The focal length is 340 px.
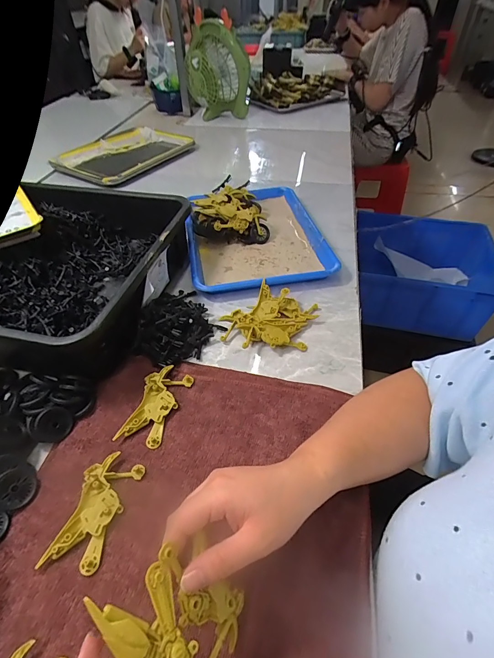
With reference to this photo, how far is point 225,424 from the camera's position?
15.52 inches

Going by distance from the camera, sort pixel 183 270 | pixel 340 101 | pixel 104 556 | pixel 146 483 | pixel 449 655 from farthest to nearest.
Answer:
pixel 340 101 > pixel 183 270 > pixel 146 483 > pixel 104 556 > pixel 449 655

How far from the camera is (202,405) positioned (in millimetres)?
413

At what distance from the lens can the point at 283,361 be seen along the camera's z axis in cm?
46.7

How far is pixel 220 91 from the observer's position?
1.239 metres

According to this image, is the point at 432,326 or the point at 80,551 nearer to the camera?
the point at 80,551

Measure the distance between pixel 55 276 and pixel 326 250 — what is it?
47.5cm

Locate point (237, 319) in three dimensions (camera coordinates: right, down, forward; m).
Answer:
(-0.014, -0.014, 0.497)

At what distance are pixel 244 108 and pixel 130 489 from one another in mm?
1323

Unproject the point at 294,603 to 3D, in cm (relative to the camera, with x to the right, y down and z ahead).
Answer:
(3.9, 22.6, 27.9)

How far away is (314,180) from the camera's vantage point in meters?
0.881

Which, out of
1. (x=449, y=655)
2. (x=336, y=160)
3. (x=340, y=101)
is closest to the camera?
(x=449, y=655)

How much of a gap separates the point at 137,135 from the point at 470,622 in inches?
50.57

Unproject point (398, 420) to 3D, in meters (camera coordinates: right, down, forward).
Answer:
(0.150, 0.091, 0.336)

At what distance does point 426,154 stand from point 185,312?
1.671 metres

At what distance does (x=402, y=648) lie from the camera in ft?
0.749

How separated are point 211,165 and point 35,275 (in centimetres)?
98.5

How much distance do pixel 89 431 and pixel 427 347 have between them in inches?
47.09

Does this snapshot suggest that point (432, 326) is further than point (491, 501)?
Yes

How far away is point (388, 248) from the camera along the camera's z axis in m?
1.419

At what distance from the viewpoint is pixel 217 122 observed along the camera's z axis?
4.107 feet

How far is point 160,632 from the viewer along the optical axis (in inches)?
8.16

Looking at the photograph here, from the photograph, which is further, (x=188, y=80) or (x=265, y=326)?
(x=188, y=80)
